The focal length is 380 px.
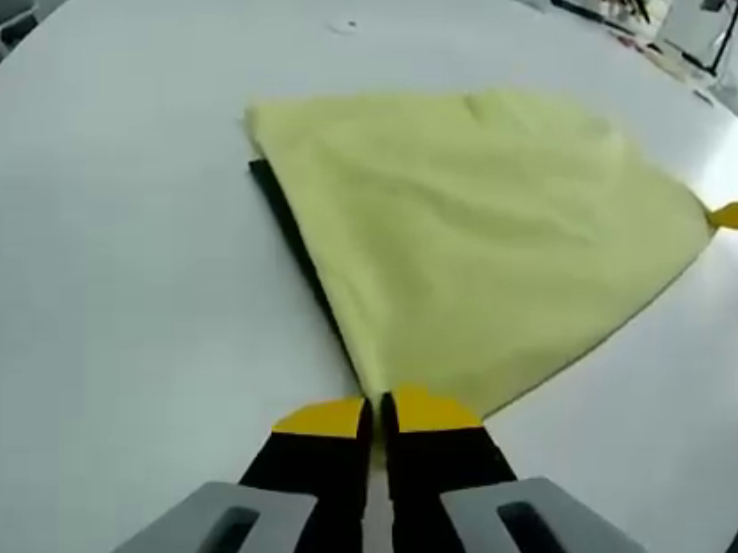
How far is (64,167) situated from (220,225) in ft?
0.42

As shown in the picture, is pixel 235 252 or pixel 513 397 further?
pixel 235 252

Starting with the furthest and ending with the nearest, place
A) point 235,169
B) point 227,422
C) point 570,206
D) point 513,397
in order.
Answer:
point 570,206
point 235,169
point 513,397
point 227,422

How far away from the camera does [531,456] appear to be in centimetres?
12.7

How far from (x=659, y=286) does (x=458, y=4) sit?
65.6 cm

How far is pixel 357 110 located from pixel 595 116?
279 mm

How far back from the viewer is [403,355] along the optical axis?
137 millimetres

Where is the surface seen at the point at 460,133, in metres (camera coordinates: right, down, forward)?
(0.064, -0.098, 0.242)

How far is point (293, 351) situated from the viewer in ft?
0.46

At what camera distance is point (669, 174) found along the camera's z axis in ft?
0.98

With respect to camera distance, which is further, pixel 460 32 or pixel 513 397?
pixel 460 32

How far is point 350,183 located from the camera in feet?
0.61

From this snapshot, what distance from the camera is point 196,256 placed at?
0.16m

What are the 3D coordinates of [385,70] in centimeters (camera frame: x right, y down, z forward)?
(1.5, -18.5, 30.2)

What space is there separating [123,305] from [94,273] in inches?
1.01

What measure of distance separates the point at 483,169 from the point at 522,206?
4.0 centimetres

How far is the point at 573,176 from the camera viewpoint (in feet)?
0.79

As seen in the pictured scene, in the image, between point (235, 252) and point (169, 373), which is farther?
point (235, 252)

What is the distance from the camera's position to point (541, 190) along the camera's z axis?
22.1 cm

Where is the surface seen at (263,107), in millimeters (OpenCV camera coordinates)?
(-72, -112, 228)

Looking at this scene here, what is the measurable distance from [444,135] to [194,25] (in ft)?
1.07

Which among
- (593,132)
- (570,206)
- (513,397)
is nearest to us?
(513,397)

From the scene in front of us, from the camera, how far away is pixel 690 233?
0.763ft
